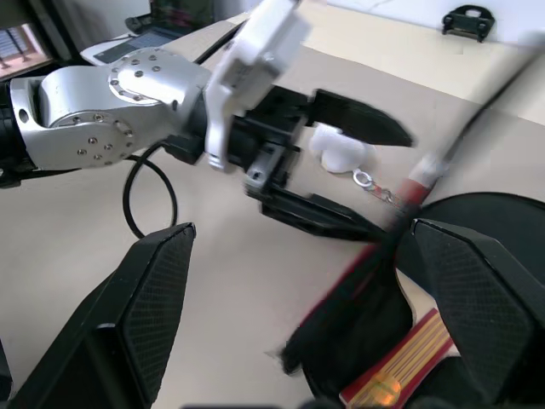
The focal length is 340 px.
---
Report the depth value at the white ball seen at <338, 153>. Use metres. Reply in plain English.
The distance between the lens and the white ball seen at <338, 153> is 0.363 metres.
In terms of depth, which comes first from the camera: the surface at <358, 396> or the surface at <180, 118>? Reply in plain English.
Of the surface at <180, 118> and the surface at <358, 396>, the one nearer the lens is the surface at <358, 396>.
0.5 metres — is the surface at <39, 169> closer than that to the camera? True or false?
True
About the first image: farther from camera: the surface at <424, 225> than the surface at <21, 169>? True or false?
False
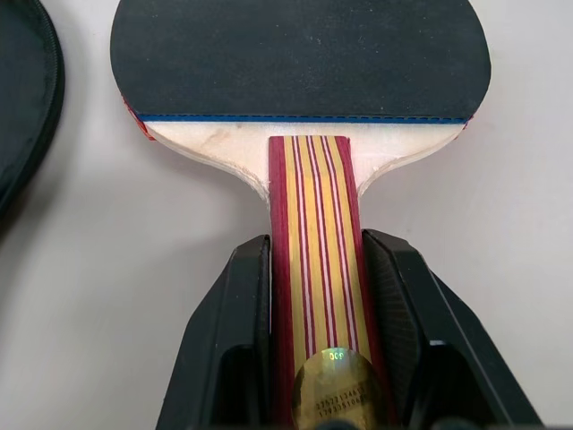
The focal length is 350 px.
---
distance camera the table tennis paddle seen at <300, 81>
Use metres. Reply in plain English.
The table tennis paddle seen at <300, 81> is at a depth of 0.117 metres.
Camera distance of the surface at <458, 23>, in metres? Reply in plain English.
The surface at <458, 23> has a depth from the camera of 0.131 metres.
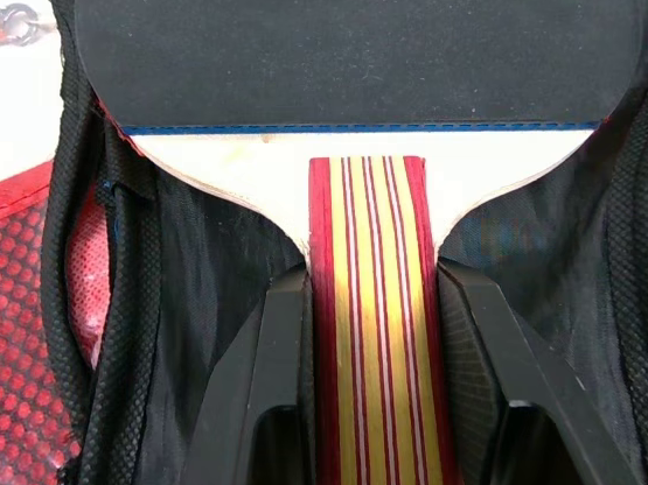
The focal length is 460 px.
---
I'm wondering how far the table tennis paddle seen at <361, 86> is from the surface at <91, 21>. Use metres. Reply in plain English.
The real-world distance between the surface at <91, 21> and the table tennis paddle seen at <361, 86> is approximately 0.069 metres.
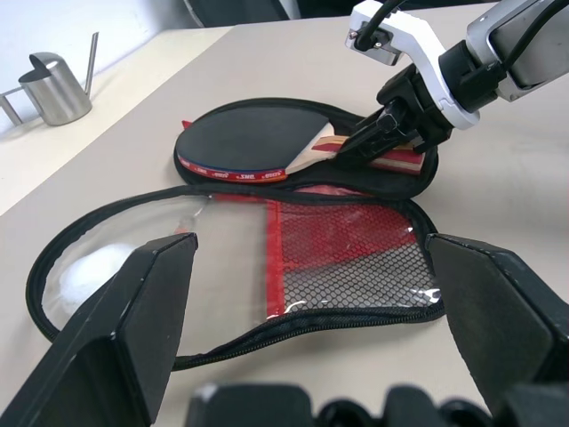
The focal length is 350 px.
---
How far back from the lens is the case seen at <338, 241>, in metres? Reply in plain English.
From the look of it, the case seen at <338, 241> is 0.262 metres from the camera.
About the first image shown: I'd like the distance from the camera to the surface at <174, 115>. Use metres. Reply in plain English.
The distance from the camera to the surface at <174, 115> is 0.239 metres.
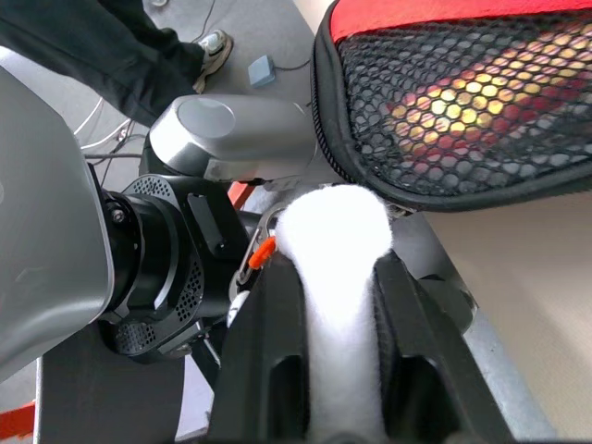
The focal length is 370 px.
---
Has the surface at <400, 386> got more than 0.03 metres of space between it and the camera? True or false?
True
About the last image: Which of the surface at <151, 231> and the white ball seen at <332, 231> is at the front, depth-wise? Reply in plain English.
Of the white ball seen at <332, 231> and the surface at <151, 231>, the one nearer the lens is the white ball seen at <332, 231>.
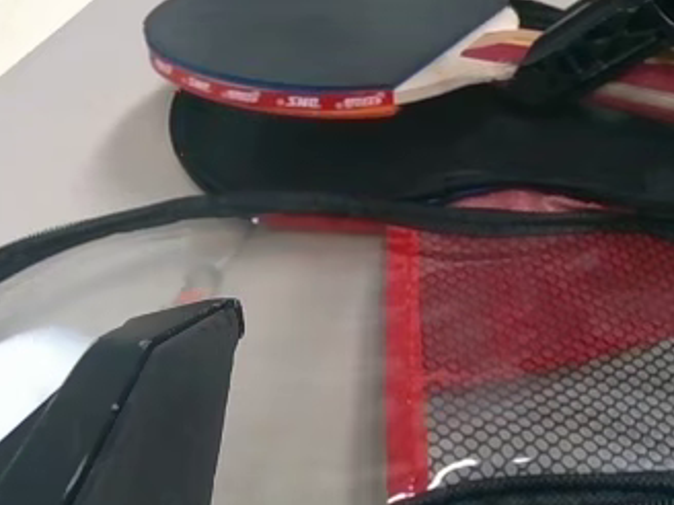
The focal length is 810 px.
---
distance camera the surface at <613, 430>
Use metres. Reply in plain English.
From the look of it, the surface at <613, 430> is 0.217 metres from the camera.
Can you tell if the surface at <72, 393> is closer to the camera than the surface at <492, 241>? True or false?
True
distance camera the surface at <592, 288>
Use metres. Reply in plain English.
The distance from the camera to the surface at <592, 288> is 0.260 metres.
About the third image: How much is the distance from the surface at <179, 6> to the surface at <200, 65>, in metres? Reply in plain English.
The distance of the surface at <179, 6> from the surface at <200, 65> is about 0.018 metres.
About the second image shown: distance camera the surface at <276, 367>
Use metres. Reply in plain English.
Seen from the camera, the surface at <276, 367> lies at a depth of 0.074 metres.
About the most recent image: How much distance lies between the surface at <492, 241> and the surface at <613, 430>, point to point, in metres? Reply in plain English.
The direct distance between the surface at <492, 241> and the surface at <613, 430> works out to 0.089 metres.
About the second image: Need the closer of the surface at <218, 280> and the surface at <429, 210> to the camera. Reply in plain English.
Between the surface at <429, 210> and the surface at <218, 280>, the nearer to the camera turns out to be the surface at <218, 280>.
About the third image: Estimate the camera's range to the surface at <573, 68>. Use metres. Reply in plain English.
The camera sees the surface at <573, 68> at a depth of 0.114 metres.
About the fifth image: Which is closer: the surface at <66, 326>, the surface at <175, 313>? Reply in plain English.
Of the surface at <175, 313> and the surface at <66, 326>, the one nearer the lens is the surface at <66, 326>.
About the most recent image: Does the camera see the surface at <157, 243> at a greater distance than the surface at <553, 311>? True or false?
True
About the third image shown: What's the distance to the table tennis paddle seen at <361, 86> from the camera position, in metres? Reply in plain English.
The photo places the table tennis paddle seen at <361, 86> at a depth of 0.112 metres.
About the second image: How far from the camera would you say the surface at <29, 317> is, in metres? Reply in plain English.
Relative to the camera, the surface at <29, 317> sits at a depth of 0.117 metres.
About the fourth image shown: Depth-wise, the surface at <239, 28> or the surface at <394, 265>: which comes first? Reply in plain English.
In the depth comparison of the surface at <239, 28> and the surface at <394, 265>, the closer one is the surface at <394, 265>.
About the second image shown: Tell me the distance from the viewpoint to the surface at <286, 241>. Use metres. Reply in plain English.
The z-distance from the camera to the surface at <286, 241> is 0.086 metres.
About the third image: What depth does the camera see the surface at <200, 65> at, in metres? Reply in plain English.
Looking through the camera, the surface at <200, 65> is about 0.112 metres away.
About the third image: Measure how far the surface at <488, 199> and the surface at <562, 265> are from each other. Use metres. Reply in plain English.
The Euclidean distance from the surface at <488, 199> to the surface at <562, 265> measures 0.032 metres.
